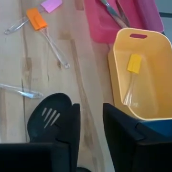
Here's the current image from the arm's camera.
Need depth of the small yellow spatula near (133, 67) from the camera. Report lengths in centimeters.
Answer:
40.9 centimeters
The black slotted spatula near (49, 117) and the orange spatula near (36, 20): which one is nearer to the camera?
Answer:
the black slotted spatula
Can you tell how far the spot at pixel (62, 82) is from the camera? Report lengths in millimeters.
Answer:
345 millimeters
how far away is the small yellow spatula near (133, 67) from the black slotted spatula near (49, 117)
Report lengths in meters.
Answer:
0.246 meters
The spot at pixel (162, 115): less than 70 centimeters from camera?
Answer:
yes
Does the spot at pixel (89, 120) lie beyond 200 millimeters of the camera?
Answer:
yes
